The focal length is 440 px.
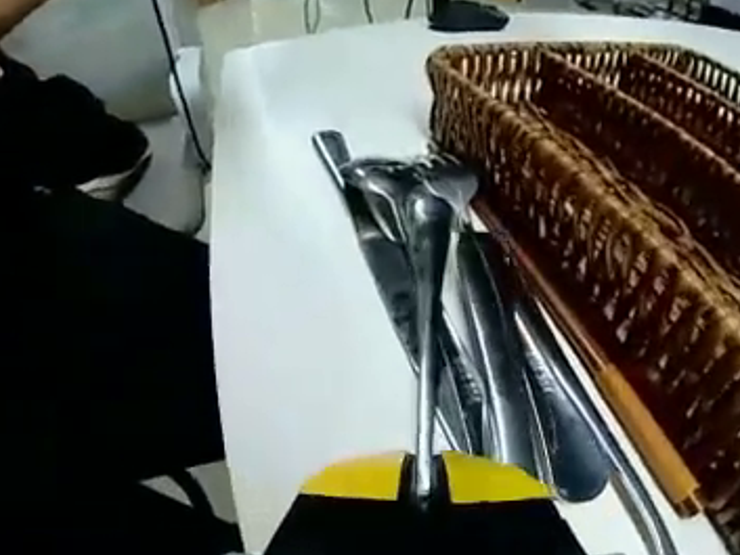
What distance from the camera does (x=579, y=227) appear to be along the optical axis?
0.143 metres

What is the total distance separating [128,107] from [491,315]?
1044 mm

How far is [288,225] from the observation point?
21.2 cm

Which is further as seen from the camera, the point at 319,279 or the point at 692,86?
the point at 692,86

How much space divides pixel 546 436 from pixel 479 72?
0.751ft

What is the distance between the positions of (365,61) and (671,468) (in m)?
0.406

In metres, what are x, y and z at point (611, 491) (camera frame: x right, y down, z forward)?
(0.069, 0.064, 0.106)

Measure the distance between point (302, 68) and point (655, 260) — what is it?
0.381 metres

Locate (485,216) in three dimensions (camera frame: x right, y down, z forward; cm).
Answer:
(5.3, -2.8, 20.0)

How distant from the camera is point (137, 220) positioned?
31.1 cm

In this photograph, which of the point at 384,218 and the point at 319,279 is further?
the point at 384,218

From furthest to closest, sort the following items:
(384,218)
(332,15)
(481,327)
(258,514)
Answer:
(332,15) > (384,218) > (481,327) > (258,514)

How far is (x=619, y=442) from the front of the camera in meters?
0.117

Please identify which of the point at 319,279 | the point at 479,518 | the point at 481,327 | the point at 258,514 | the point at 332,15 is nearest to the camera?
the point at 479,518

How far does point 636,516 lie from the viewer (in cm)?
9.8

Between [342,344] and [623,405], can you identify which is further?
[342,344]

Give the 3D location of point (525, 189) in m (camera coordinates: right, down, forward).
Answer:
(0.064, -0.037, 0.173)

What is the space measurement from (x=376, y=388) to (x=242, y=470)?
0.169 feet

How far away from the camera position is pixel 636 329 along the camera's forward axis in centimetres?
12.5

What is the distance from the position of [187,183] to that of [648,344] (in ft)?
2.609

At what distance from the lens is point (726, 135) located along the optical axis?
203 mm

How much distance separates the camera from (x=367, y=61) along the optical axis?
15.44 inches

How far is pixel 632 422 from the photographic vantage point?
0.119 metres
